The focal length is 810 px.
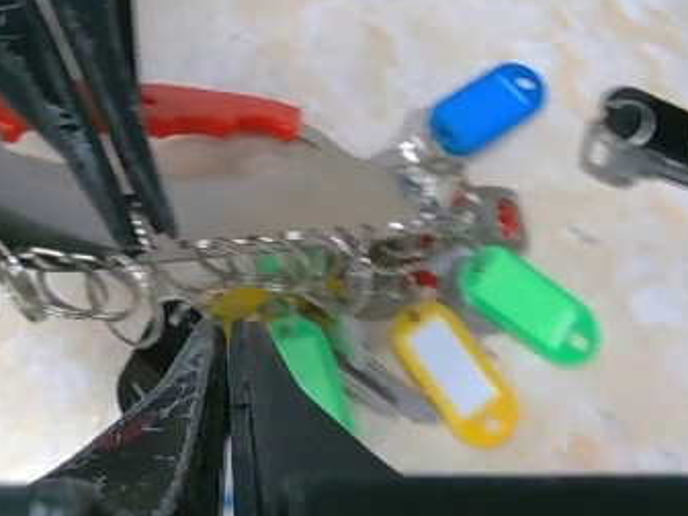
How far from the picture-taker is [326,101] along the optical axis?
281 mm

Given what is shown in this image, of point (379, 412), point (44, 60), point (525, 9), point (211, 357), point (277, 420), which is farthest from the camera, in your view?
point (525, 9)

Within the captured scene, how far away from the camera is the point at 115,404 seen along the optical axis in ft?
0.775

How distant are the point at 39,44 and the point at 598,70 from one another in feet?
0.721

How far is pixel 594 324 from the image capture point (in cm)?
26.4

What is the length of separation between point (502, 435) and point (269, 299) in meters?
0.086

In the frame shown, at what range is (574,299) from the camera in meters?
0.264

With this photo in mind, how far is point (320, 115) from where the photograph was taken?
0.914 feet

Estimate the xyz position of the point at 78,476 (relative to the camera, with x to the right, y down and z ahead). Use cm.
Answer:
(-2.5, 2.1, 7.4)

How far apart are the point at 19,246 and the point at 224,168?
0.173 ft

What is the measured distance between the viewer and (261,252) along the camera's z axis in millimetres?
198

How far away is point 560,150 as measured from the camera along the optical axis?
0.287 m

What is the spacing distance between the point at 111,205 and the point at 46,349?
0.100 metres

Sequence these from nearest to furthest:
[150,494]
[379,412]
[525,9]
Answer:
1. [150,494]
2. [379,412]
3. [525,9]

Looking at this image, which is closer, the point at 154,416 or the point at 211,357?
the point at 154,416

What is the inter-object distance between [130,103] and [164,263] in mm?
55

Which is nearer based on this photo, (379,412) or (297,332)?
(297,332)

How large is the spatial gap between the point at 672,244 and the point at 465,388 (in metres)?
0.091

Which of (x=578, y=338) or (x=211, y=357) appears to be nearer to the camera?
(x=211, y=357)

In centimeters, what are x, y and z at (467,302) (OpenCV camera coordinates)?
(3.8, 1.4, 26.0)

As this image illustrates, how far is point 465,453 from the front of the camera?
0.247m

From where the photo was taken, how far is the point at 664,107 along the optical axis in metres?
0.293

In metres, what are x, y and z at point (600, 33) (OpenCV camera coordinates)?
(0.095, -0.084, 0.307)
